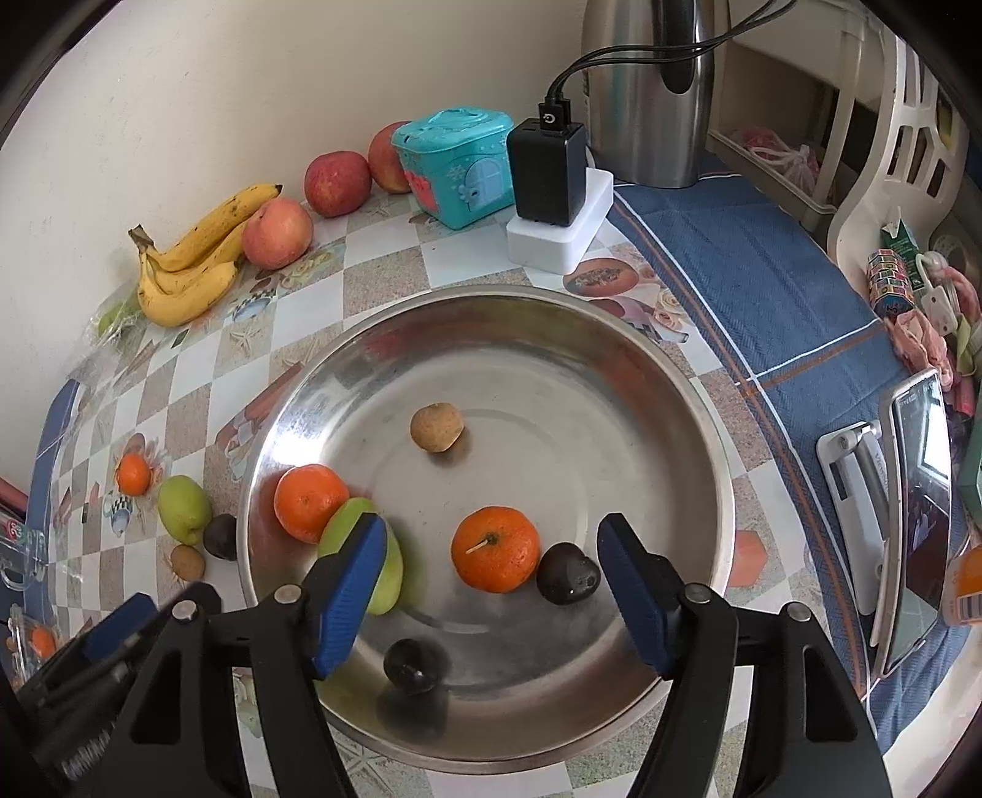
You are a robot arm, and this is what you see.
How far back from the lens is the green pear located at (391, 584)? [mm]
I'd say 148 mm.
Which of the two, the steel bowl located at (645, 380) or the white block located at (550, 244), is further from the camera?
Probably the white block.
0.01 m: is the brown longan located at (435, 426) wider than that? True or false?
true
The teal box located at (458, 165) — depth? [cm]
Estimated at 22.4 cm.
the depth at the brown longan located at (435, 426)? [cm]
17.8 cm, roughly.
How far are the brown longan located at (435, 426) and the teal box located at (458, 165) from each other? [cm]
Around 19.2 cm.
